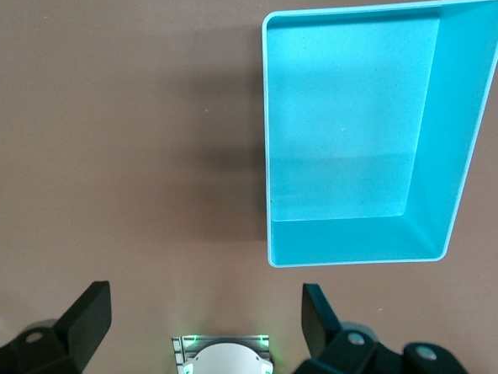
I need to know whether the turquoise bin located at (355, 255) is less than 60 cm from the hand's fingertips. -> yes
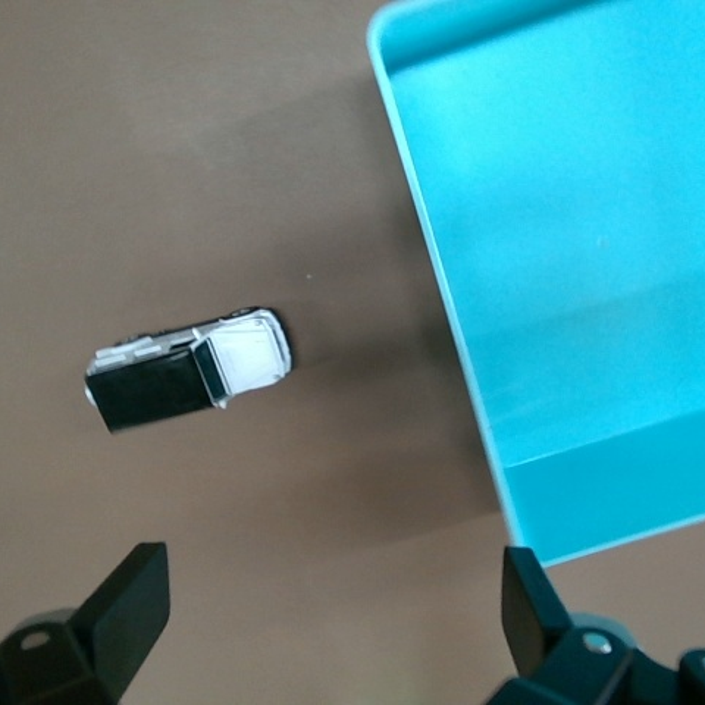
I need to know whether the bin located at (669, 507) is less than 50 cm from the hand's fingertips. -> yes
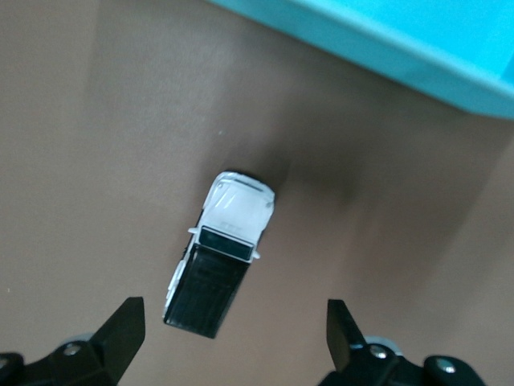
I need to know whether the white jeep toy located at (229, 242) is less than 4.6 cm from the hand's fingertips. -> no
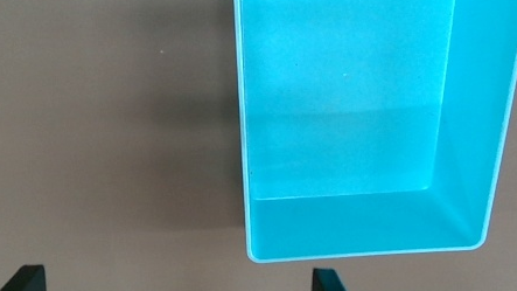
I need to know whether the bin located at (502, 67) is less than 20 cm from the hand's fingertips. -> no
